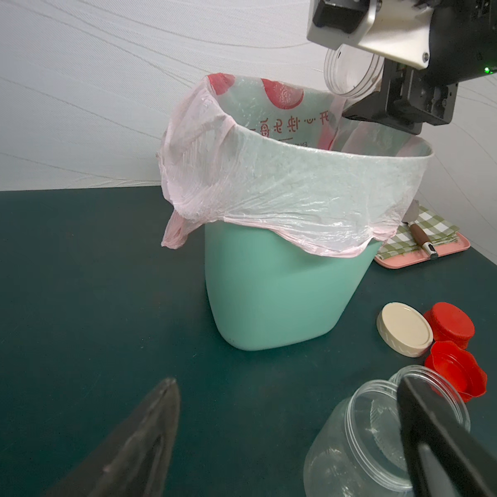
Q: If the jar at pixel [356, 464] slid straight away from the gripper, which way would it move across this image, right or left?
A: Right.
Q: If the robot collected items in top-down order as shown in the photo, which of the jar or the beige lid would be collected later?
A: The jar.
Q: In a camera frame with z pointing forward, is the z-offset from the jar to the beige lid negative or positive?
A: Positive.
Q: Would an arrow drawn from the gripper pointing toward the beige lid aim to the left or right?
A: Right.
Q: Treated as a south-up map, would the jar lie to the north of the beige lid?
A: Yes.
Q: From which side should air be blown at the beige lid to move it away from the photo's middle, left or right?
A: Left.
